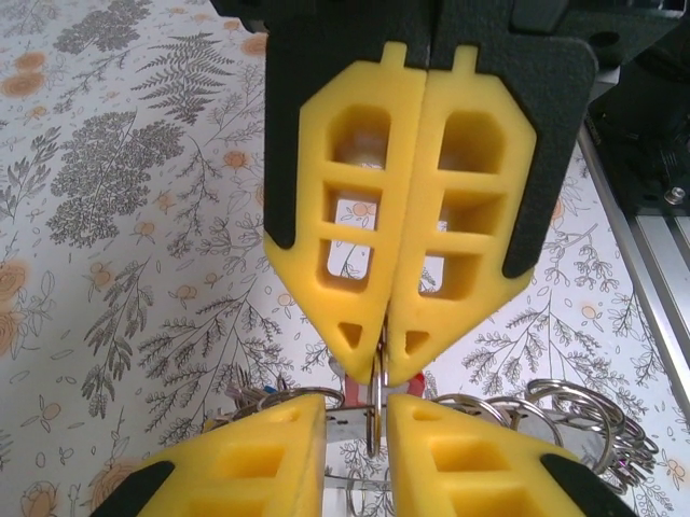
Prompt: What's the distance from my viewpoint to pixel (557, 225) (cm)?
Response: About 31.7 cm

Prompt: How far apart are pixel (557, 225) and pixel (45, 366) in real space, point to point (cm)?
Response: About 36.3 cm

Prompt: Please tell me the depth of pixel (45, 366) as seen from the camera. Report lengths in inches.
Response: About 10.1 in

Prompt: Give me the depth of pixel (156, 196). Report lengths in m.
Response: About 0.333 m

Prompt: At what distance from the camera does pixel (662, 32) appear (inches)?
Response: About 3.4 in

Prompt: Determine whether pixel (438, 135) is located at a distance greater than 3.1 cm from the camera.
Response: Yes

